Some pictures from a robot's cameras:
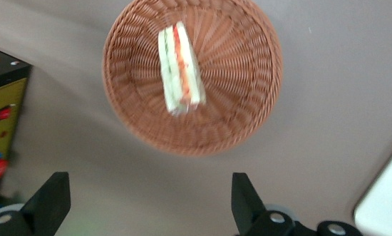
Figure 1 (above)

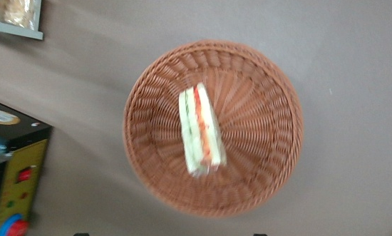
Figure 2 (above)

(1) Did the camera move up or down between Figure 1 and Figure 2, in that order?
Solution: up
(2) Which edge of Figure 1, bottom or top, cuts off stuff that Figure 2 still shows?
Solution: top
